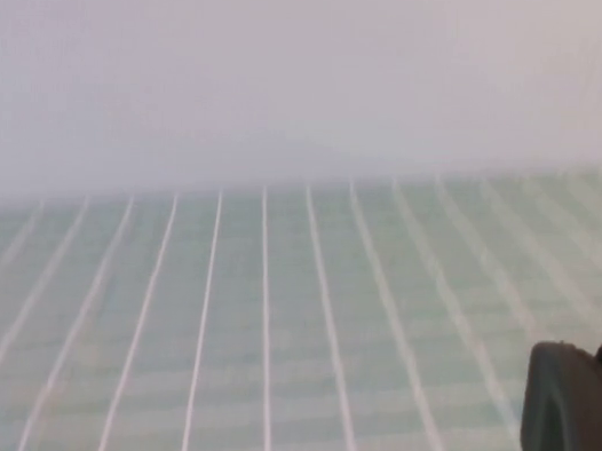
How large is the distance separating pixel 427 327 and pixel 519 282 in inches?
4.33

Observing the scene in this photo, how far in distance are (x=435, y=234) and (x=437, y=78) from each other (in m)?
0.169

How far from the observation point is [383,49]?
0.712 metres

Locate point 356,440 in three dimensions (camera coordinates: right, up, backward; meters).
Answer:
(0.033, -0.128, -0.408)

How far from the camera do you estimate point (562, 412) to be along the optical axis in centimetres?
8.7

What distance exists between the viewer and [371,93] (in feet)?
2.402

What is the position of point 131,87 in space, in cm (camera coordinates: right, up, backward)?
(-17.3, 14.0, -71.7)

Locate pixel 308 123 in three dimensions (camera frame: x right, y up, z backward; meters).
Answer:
(0.008, 0.110, -0.743)

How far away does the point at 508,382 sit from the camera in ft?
1.474

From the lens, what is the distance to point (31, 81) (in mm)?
711

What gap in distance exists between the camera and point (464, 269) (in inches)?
23.90

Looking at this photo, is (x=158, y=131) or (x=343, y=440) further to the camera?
(x=158, y=131)

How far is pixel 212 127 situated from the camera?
741mm

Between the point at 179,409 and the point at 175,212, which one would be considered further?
the point at 175,212

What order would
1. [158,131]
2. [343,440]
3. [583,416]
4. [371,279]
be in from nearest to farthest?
1. [583,416]
2. [343,440]
3. [371,279]
4. [158,131]

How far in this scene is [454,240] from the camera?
0.663m

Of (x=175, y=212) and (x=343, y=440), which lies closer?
(x=343, y=440)

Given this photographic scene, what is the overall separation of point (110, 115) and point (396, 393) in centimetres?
44.5

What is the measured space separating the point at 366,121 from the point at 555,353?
0.654m

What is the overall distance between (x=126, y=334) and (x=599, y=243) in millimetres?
430

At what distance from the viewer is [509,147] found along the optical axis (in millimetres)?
768

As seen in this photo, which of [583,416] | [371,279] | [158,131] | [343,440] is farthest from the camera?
[158,131]

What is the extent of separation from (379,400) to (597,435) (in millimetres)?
371
